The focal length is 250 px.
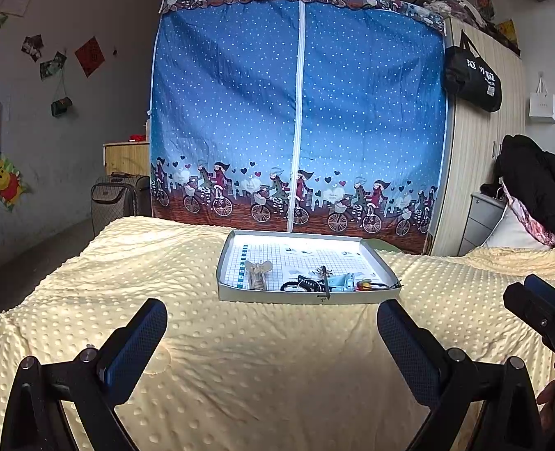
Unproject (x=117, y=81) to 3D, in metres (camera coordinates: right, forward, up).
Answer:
(-1.744, 2.019, 1.599)

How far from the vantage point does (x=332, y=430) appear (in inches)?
7.57

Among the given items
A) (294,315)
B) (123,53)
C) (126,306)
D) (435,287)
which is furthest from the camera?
(123,53)

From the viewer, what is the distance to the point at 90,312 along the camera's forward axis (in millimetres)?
279

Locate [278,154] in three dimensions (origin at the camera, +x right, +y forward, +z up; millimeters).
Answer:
(7, 1106, 317)

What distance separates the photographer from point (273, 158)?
3.643ft

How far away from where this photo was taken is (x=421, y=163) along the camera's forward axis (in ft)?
3.510

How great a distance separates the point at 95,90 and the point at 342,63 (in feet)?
7.646

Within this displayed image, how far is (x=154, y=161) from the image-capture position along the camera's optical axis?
3.969 ft

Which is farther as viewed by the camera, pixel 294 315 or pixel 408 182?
pixel 408 182

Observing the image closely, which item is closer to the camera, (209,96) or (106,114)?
(209,96)

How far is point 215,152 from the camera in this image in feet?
3.704

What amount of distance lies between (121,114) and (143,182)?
5.570 feet

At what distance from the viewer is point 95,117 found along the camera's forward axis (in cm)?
186.2

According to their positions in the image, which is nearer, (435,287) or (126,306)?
(126,306)

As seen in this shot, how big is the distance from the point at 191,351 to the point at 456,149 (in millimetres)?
1475

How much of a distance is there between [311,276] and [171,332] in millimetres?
310

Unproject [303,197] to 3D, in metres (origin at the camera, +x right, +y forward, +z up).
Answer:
(0.117, 1.145, 0.129)

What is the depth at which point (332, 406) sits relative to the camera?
8.90 inches

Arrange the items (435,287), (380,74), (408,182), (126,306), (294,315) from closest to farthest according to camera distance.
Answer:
(126,306), (294,315), (435,287), (380,74), (408,182)

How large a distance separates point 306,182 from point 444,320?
0.850 m

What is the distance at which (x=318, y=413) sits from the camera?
216 mm

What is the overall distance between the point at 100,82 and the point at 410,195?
2858 mm
